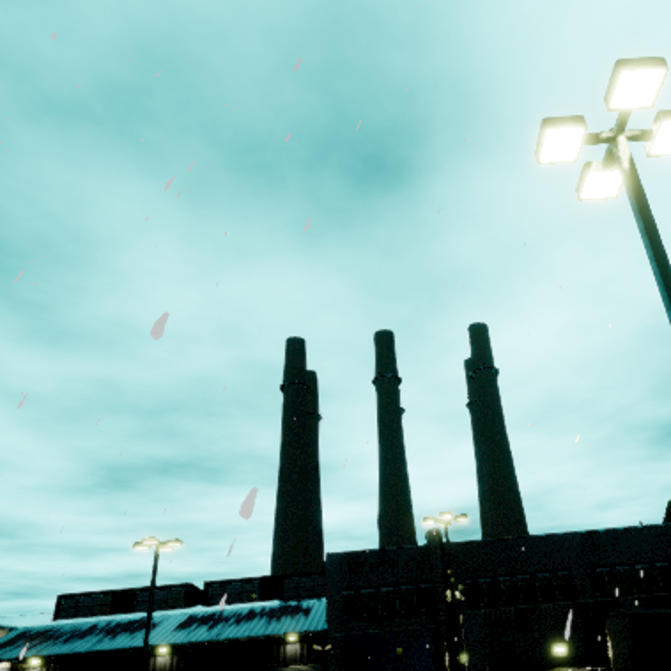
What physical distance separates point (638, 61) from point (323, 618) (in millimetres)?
38568

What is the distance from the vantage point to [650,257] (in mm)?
7395

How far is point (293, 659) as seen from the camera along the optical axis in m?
40.5

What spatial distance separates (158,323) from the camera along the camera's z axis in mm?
1587

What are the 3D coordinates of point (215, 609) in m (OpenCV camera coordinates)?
(-8.81, 21.07, 43.19)

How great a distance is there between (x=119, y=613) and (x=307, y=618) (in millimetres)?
17938

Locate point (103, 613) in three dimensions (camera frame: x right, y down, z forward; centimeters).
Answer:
(-1838, 2289, 4760)

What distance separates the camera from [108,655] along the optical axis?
42.8 m

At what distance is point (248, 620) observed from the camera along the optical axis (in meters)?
39.6

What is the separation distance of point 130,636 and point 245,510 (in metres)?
45.5

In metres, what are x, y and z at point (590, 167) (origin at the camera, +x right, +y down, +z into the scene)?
(4.28, -2.76, 9.14)

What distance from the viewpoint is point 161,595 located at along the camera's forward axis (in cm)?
4756

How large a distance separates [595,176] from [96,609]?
51.8m

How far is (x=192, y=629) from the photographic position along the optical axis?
3930 centimetres

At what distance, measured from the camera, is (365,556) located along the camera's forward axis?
36574mm

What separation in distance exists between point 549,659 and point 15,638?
37570mm

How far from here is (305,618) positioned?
1512 inches
